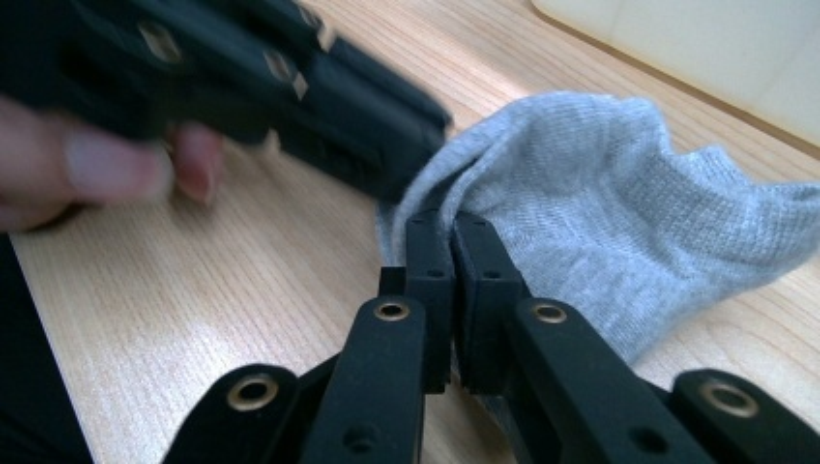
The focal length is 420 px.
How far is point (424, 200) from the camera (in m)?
0.096
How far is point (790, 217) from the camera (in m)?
0.079
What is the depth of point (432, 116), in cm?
10.2
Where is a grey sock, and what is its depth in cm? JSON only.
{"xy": [641, 231], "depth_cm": 9.2}
